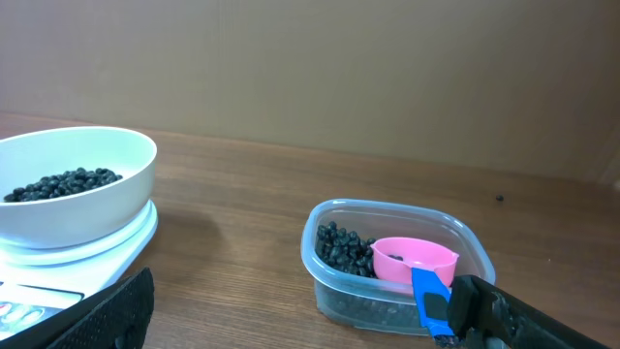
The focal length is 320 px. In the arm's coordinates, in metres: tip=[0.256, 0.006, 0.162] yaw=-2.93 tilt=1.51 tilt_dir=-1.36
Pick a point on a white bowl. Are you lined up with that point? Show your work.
White bowl: pixel (61, 222)
Going straight down, the gripper lands: below the picture
Error right in the picture ≈ -0.195 m
Error up in the picture ≈ 0.136 m
Picture right, in the arm's axes = (cos(yaw), sin(yaw)) = (cos(-2.93), sin(-2.93)) = (-0.978, -0.210)
Picture up, in the arm's axes = (-sin(yaw), cos(yaw)) = (0.210, -0.978)
Move = error right * picture right + error up * picture up = -0.195 * (-0.978, -0.210) + 0.136 * (0.210, -0.978) = (0.219, -0.092) m
Target = tip + move = (0.256, 0.006) + (0.219, -0.092) = (0.475, -0.086) m
Length of the move = sqrt(0.219^2 + (-0.092)^2) = 0.238 m
Lined up (within 0.02 m)? 0.238 >= 0.02, so no
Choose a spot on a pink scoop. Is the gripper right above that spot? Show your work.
Pink scoop: pixel (424, 255)
Going straight down, the gripper lands: below the picture
Error right in the picture ≈ 0.129 m
Error up in the picture ≈ 0.174 m
Picture right, in the arm's axes = (cos(yaw), sin(yaw)) = (cos(-2.93), sin(-2.93)) = (-0.978, -0.210)
Picture up, in the arm's axes = (-sin(yaw), cos(yaw)) = (0.210, -0.978)
Move = error right * picture right + error up * picture up = 0.129 * (-0.978, -0.210) + 0.174 * (0.210, -0.978) = (-0.090, -0.197) m
Target = tip + move = (0.256, 0.006) + (-0.090, -0.197) = (0.166, -0.191) m
Length of the move = sqrt((-0.090)^2 + (-0.197)^2) = 0.217 m
Lined up (within 0.02 m)? 0.217 >= 0.02, so no
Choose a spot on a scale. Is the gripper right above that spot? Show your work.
Scale: pixel (50, 277)
Going straight down, the gripper lands: below the picture
Error right in the picture ≈ -0.213 m
Error up in the picture ≈ 0.128 m
Picture right, in the arm's axes = (cos(yaw), sin(yaw)) = (cos(-2.93), sin(-2.93)) = (-0.978, -0.210)
Picture up, in the arm's axes = (-sin(yaw), cos(yaw)) = (0.210, -0.978)
Move = error right * picture right + error up * picture up = -0.213 * (-0.978, -0.210) + 0.128 * (0.210, -0.978) = (0.235, -0.080) m
Target = tip + move = (0.256, 0.006) + (0.235, -0.080) = (0.491, -0.074) m
Length of the move = sqrt(0.235^2 + (-0.080)^2) = 0.248 m
Lined up (within 0.02 m)? 0.248 >= 0.02, so no
